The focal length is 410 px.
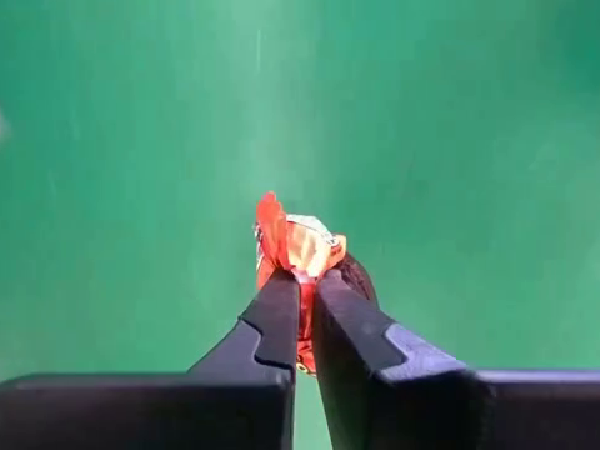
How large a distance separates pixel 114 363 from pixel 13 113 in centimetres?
17.4

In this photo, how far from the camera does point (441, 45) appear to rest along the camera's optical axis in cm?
23.1

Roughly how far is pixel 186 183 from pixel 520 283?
0.663ft

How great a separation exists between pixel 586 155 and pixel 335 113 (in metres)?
0.139

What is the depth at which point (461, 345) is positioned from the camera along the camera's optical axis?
0.792ft

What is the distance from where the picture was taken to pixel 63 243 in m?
0.252

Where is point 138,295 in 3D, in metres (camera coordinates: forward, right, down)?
(0.252, -0.103, 0.045)

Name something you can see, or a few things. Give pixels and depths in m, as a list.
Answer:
- red-orange wrapped candy [295,254]: 0.104 m

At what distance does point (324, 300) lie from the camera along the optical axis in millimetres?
86

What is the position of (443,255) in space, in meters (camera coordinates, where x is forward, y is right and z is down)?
(0.239, 0.082, 0.017)

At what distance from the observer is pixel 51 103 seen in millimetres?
246

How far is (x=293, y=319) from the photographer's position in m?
0.076

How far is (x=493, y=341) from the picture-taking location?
0.240 meters

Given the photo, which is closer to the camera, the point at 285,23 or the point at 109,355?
the point at 285,23

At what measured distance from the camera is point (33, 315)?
257mm

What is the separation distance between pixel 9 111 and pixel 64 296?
0.124 metres

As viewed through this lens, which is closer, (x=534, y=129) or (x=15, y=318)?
(x=534, y=129)
